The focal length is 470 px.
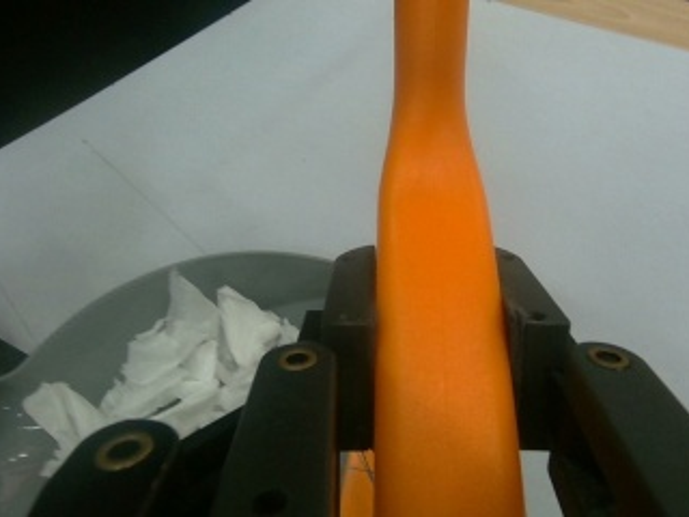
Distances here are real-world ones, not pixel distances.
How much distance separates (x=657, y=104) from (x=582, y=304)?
5.77 inches

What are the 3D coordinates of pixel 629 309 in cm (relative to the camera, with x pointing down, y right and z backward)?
(2.2, 12.5, -19.5)

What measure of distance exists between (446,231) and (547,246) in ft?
0.49

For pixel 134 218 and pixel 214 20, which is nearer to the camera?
pixel 134 218

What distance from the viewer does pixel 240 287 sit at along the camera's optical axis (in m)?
0.23

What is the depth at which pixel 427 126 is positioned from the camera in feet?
0.37

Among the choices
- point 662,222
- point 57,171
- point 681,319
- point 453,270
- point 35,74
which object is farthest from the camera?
point 35,74

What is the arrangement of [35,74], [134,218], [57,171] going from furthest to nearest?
1. [35,74]
2. [57,171]
3. [134,218]

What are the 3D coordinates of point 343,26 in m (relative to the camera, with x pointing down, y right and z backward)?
(-0.181, 0.000, -0.366)

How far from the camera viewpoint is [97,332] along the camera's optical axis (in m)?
0.22

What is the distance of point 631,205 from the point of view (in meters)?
0.22

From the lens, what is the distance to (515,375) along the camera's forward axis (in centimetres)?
7.8

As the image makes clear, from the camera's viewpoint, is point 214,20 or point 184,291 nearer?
point 184,291

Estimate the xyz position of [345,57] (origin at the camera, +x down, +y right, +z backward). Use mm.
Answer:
(-147, 2, -341)

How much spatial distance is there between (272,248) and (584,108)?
200 millimetres

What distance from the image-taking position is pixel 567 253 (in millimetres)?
217

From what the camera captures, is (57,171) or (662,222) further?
(57,171)

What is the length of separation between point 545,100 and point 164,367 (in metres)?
0.26

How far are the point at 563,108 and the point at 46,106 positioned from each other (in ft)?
1.28

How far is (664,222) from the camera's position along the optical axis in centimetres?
21.4

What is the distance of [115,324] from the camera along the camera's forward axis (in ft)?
0.73

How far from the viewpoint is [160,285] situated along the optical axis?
224mm

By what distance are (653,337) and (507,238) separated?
0.253 ft
